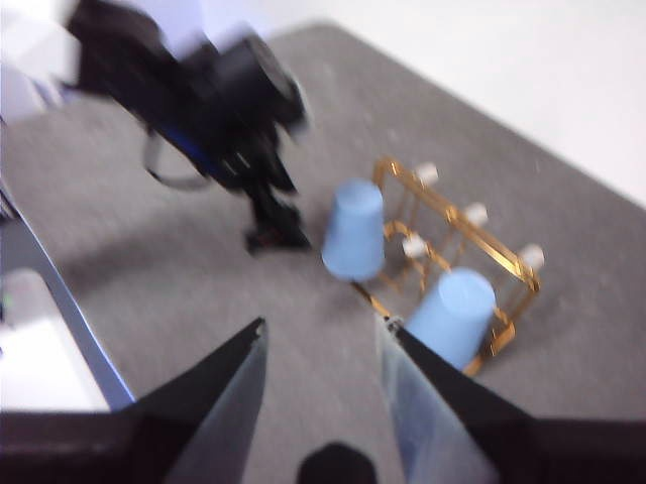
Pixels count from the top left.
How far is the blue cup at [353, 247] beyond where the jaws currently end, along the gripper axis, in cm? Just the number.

38.6

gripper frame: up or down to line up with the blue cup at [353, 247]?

down

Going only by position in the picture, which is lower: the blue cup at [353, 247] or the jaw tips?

the jaw tips

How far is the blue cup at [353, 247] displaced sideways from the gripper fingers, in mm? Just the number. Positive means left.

-26

